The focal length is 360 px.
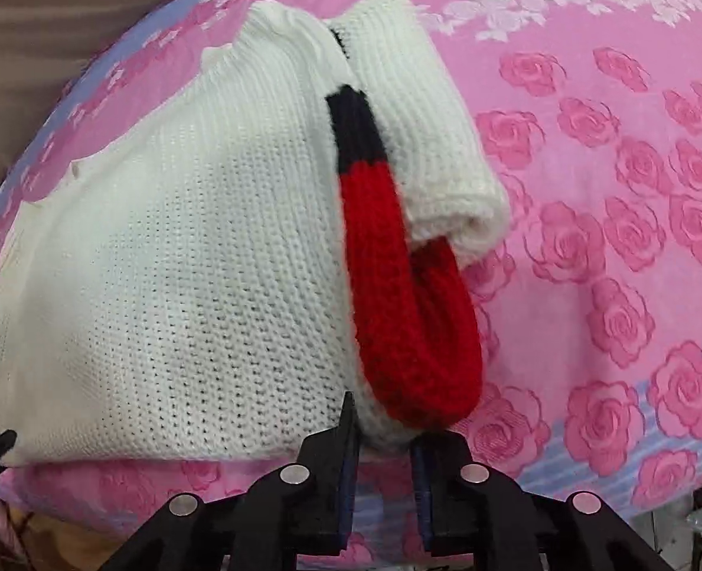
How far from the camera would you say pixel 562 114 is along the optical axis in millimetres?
152

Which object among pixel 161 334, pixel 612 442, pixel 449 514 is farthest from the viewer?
pixel 161 334

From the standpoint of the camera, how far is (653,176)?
0.12m

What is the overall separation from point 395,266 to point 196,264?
0.10m

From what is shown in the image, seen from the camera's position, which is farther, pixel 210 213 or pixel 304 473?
pixel 210 213

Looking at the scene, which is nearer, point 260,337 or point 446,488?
point 446,488

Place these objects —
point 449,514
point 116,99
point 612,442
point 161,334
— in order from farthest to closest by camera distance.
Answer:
point 116,99 → point 161,334 → point 612,442 → point 449,514

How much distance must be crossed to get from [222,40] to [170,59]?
98 mm

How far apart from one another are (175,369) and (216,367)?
2.3cm

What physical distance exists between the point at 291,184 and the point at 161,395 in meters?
0.10

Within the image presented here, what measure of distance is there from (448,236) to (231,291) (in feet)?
0.28

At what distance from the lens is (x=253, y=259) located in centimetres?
13.8

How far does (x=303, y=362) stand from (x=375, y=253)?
4.5 centimetres

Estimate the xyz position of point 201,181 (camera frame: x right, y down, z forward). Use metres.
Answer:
(-0.076, -0.053, 0.167)

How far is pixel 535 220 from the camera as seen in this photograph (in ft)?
0.45

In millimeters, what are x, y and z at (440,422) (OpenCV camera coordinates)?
(24, 37, 92)

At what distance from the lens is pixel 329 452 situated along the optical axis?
8.6 cm

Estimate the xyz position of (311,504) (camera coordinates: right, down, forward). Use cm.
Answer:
(-1.0, 4.7, 6.9)

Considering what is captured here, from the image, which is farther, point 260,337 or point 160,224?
point 160,224

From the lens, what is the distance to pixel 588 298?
0.12 metres

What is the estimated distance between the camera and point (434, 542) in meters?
0.06

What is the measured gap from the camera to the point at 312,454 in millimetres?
86

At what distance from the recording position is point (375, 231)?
0.11 m
